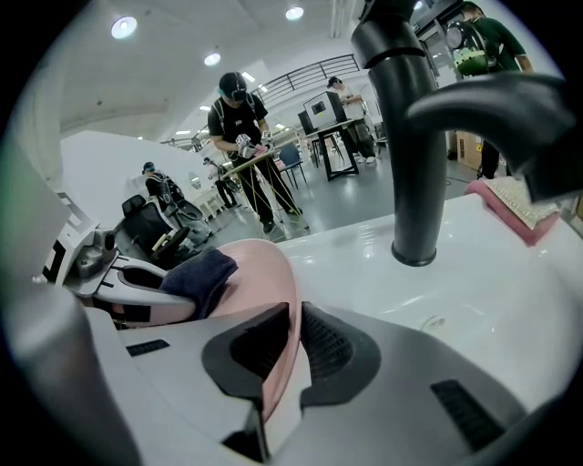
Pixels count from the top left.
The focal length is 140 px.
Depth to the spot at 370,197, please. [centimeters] 123.6 centimeters
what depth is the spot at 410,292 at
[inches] 3.5 inches
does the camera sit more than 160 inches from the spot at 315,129 No
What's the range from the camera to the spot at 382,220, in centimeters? 15.0 centimeters
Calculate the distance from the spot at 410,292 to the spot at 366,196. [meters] 1.425 meters
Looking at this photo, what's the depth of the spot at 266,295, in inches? 5.6 inches
